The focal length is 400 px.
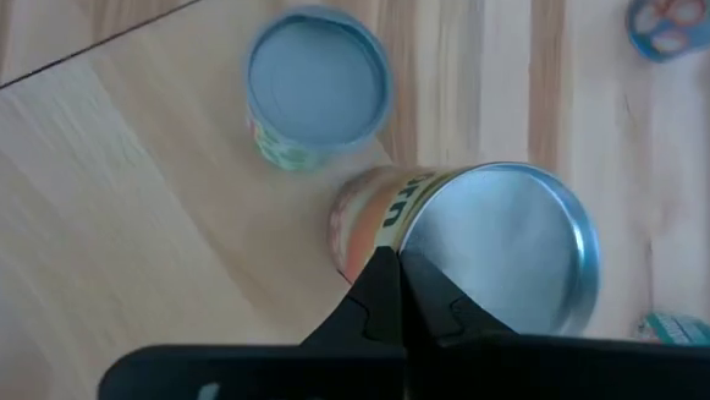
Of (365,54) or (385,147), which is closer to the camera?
(365,54)

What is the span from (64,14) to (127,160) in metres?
0.108

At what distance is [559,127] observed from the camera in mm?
328

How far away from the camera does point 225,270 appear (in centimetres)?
21.2

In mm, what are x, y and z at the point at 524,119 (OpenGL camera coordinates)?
(136, 64, -319)

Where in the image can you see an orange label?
(375, 215)

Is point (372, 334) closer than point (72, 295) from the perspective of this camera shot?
Yes

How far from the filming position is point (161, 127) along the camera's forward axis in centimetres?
20.6

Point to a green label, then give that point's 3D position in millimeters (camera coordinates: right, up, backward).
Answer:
[318,85], at (-16, 49, -168)

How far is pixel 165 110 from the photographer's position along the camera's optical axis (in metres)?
0.207

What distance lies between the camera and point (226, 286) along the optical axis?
0.692ft

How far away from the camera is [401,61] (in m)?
0.290

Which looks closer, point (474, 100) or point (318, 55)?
point (318, 55)

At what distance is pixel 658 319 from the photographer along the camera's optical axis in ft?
1.072

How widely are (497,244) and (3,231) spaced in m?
0.223

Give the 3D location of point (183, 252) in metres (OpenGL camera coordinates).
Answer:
(-0.090, -0.028, -0.207)

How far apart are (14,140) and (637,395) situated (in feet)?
0.821

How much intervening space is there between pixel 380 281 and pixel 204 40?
0.191 metres

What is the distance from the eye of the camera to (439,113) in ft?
0.973
